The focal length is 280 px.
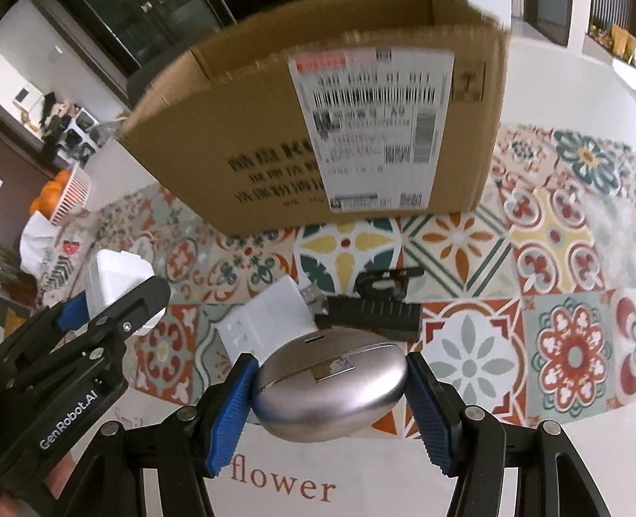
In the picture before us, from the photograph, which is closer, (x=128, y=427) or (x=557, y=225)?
(x=557, y=225)

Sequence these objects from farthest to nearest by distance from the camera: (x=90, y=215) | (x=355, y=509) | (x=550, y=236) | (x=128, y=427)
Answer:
(x=90, y=215) > (x=128, y=427) > (x=550, y=236) > (x=355, y=509)

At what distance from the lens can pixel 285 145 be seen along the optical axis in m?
0.15

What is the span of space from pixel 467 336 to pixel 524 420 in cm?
7.8

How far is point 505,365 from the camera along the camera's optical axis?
0.502 feet

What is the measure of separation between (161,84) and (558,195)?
0.36m

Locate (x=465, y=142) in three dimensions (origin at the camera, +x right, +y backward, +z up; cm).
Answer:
(8.3, -13.7, 6.9)

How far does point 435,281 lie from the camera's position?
19.5cm

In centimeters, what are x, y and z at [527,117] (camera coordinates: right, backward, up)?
(23.8, -23.0, 17.3)

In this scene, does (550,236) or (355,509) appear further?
(550,236)

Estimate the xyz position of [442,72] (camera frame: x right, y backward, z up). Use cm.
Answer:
(5.5, -9.9, 8.7)

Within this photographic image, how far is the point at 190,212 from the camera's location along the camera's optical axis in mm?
316

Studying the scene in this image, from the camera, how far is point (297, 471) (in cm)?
16.6

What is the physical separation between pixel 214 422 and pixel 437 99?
6.38 inches

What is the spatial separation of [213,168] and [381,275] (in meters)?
0.14

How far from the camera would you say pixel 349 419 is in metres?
0.09

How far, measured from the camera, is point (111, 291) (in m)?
0.12

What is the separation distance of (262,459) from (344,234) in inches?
7.72

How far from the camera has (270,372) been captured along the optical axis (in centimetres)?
9.9

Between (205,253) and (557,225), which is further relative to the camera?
(205,253)

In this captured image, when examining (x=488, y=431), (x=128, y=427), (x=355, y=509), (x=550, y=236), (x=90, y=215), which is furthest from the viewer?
(x=90, y=215)

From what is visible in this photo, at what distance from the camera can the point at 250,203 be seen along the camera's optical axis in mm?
210

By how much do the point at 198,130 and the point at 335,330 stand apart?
13.1cm
